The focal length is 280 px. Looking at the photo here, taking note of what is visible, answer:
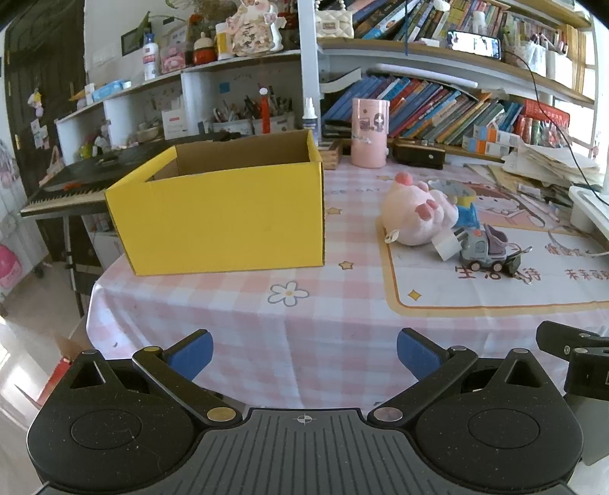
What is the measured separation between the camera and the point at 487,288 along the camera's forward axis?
0.269 metres

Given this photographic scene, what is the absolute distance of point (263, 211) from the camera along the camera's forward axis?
271 millimetres

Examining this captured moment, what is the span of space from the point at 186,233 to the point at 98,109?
4.316 ft

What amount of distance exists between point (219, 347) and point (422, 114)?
2.547 ft

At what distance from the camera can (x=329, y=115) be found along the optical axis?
736 mm

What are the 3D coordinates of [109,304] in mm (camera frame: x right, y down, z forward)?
(-262, 55, 311)

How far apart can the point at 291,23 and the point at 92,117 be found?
3.594ft

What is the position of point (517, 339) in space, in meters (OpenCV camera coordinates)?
(0.213, 0.077, 0.222)

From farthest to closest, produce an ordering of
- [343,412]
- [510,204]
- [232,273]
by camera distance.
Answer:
[510,204] → [232,273] → [343,412]

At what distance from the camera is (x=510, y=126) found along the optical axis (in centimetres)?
63.1

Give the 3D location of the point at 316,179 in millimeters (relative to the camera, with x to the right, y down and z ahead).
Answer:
(9, -77, 255)

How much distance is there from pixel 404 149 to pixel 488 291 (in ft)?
1.535

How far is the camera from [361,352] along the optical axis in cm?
26.1

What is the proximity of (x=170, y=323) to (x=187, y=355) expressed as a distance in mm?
219

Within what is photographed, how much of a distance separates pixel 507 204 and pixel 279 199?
47.3cm

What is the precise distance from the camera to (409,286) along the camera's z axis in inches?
11.06

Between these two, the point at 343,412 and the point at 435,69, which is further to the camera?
the point at 435,69

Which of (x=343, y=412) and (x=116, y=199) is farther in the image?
(x=116, y=199)

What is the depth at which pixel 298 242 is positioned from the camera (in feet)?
0.966

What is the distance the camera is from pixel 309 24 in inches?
20.74

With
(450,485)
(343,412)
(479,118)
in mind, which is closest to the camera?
(450,485)

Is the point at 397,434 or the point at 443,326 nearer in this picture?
the point at 397,434

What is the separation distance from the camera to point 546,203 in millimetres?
476
